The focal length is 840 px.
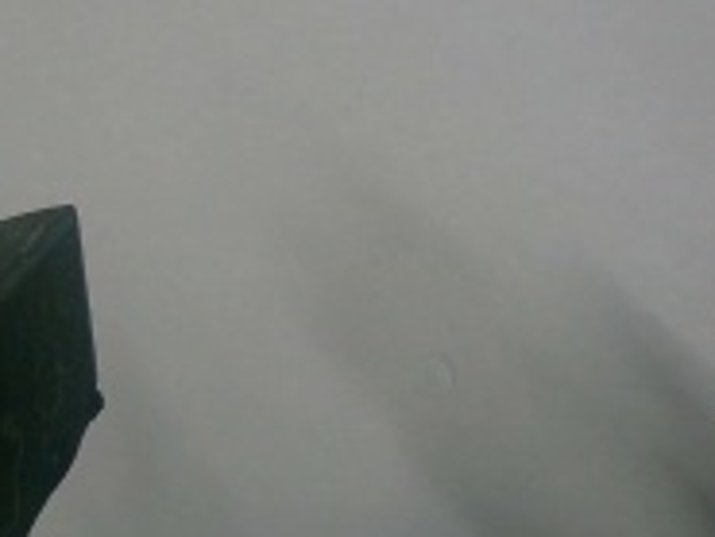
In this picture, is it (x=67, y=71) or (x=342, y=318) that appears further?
(x=67, y=71)

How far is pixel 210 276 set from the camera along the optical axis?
14.8cm

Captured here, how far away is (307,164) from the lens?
15.1cm

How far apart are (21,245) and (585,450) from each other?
0.270 ft

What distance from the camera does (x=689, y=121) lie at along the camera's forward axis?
0.448 feet

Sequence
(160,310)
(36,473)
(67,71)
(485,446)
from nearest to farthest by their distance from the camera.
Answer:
1. (36,473)
2. (485,446)
3. (160,310)
4. (67,71)

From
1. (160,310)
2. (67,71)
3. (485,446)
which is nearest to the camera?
(485,446)

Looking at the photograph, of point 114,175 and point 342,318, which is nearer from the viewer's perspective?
point 342,318

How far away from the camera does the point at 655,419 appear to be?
122mm

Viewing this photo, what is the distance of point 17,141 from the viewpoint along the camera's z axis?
0.169 m

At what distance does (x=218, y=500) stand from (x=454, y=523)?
1.49 inches

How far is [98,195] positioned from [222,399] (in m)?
0.049

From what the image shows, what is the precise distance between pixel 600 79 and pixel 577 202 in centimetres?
2.3

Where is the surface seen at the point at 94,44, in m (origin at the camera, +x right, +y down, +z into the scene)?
(-0.054, -0.046, 0.173)

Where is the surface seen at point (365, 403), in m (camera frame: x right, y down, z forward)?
(0.001, 0.021, 0.134)

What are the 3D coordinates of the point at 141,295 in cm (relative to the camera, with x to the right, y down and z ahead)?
(-3.9, 0.5, 15.0)

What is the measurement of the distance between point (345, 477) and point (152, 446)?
0.111 feet

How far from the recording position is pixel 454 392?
0.430 ft

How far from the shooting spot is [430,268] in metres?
0.139

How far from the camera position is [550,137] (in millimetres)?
141

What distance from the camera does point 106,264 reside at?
154 mm

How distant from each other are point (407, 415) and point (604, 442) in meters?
0.030

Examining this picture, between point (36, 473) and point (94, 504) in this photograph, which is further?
point (94, 504)
